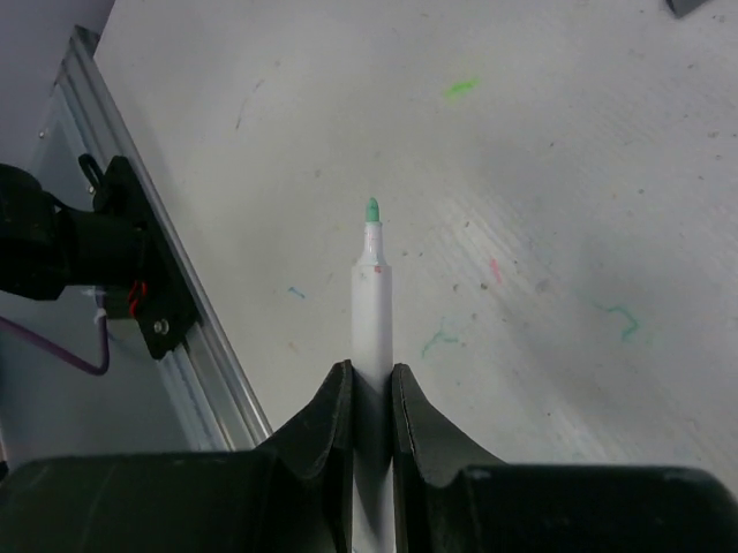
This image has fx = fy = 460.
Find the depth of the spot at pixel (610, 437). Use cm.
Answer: 19.4 cm
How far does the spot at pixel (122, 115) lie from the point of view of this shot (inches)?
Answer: 17.9 in
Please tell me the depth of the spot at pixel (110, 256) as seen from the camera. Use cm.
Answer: 36.5 cm
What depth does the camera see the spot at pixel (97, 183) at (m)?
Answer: 0.458 m
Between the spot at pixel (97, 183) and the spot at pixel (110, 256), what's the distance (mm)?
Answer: 140 mm
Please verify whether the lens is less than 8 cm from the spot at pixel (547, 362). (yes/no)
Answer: no
